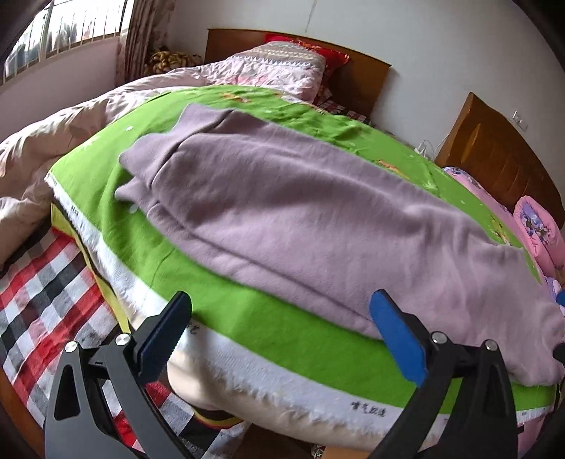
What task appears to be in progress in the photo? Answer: A greyish-purple cloth appears to be being folded or spread out on a bed.
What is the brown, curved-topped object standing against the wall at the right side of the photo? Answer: A wooden headboard
Can you tell me which is farther away, the point at (340, 171) or the wooden headboard seen at (353, 77)? Answer: the wooden headboard seen at (353, 77)
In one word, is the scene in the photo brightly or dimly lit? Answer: Brightly
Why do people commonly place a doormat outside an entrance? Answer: A doormat lets people wipe dirt and moisture from their shoes before entering.
Which is further off, the point at (279, 171) or the green blanket seen at (282, 328)? Answer: the point at (279, 171)
